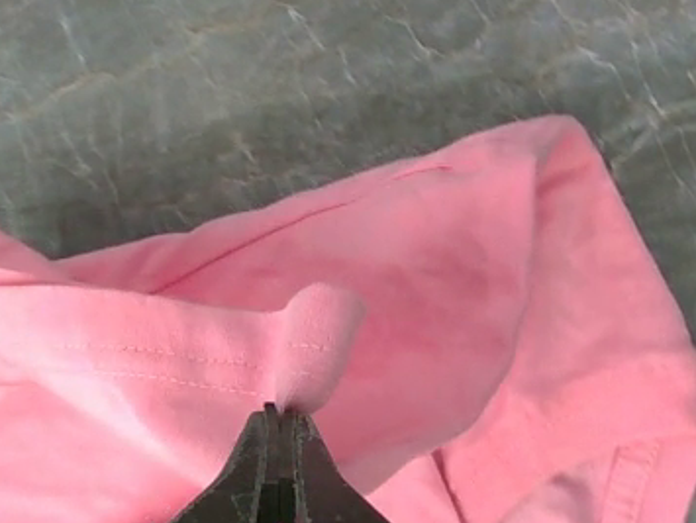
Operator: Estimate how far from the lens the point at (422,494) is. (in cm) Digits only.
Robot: 24.6
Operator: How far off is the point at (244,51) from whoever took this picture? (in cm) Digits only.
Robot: 27.2
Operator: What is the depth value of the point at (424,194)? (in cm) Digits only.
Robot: 24.9
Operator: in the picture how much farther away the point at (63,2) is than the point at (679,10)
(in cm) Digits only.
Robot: 4.6
